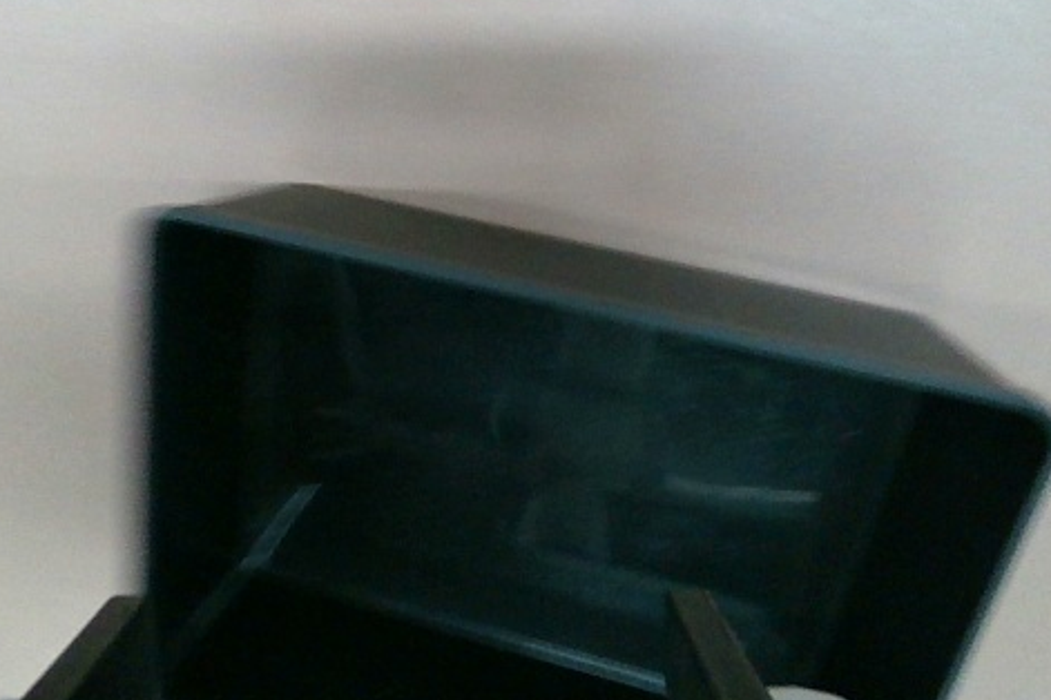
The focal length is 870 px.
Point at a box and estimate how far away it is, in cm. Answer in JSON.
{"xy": [451, 442], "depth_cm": 41.7}
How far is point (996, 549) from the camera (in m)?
0.28
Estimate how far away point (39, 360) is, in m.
0.48
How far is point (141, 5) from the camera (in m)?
0.40
